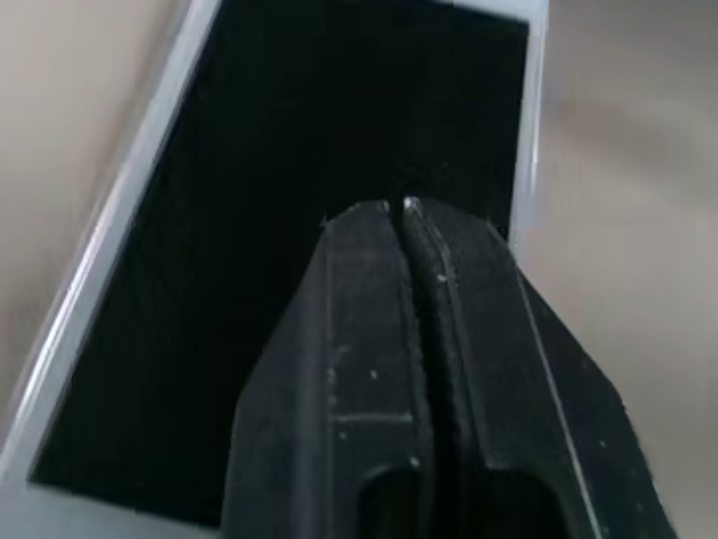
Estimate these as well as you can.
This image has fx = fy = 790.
Of pixel (271,52) and pixel (88,486), the one sitting further away is pixel (271,52).
Pixel (271,52) and pixel (567,345) sit about 80 mm from each other.
From where the picture was taken, pixel (339,4) is about 132 mm away.
Measured from the camera, pixel (567,345) is 68 mm away.
Pixel (181,138) and pixel (88,486) are 52 mm apart.
As the crow flies, pixel (339,4) to pixel (22,335) is 75 mm.
Pixel (22,335) appears at a camera distance of 100 mm.
